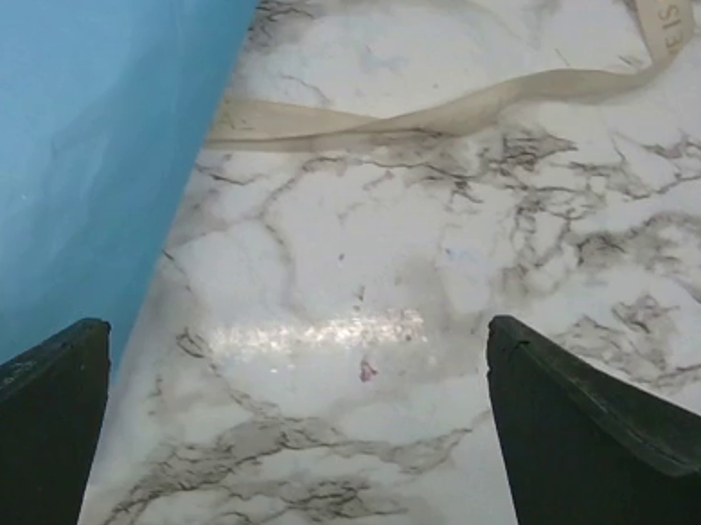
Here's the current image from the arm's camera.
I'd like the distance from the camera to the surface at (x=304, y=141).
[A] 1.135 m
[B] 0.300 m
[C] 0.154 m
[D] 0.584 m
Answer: B
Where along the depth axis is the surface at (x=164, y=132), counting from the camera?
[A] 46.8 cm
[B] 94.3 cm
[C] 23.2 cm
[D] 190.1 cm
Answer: C
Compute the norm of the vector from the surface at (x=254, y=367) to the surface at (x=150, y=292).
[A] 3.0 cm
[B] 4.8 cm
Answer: B
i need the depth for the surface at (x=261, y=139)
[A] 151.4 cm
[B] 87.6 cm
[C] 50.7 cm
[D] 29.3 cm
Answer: D
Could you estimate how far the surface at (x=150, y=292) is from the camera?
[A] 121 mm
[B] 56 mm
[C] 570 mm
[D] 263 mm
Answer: D
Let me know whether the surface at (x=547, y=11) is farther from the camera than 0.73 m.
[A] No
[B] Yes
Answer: A
